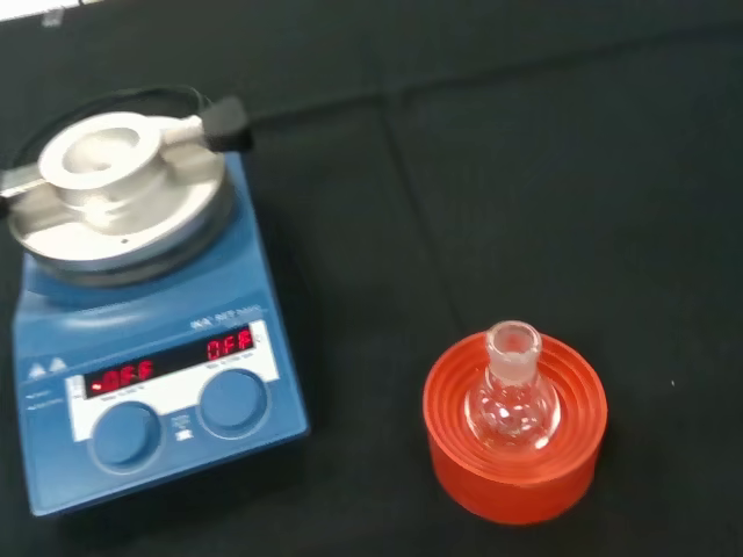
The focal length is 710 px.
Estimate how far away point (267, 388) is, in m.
0.415
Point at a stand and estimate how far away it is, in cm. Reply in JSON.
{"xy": [514, 453], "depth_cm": 37.1}
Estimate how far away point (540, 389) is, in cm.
36.4
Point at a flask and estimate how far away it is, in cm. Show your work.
Position in the image: (512, 400)
Endpoints: (476, 386), (552, 386)
Span in the image = 552 - 476 = 76 px
True span: about 3.9 cm
Distance = focal length * true span / span in the image = 710 * 3.9 / 76 = 36.4 cm
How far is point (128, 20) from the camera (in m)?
0.824
